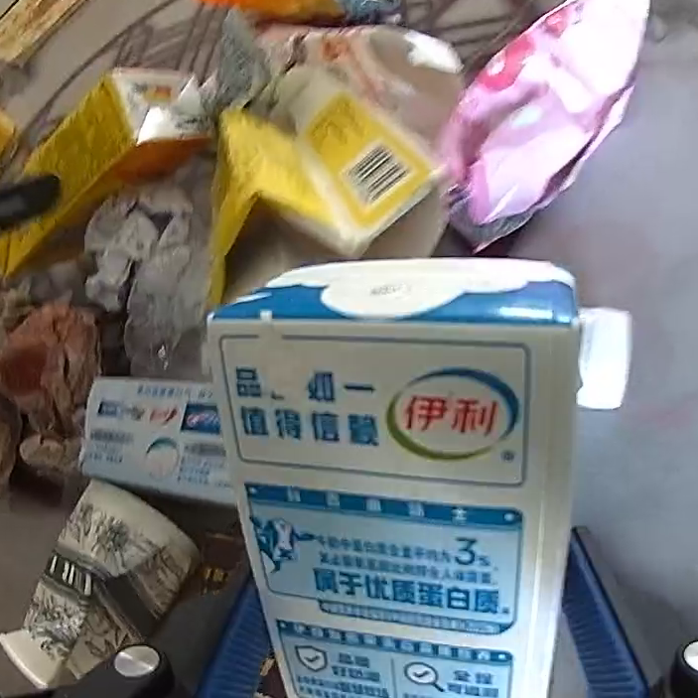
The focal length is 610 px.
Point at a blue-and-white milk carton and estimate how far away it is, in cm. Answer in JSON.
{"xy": [398, 537], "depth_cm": 8.5}
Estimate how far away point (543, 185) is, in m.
0.220
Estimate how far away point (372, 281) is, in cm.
8.7
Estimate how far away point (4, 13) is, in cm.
55.6
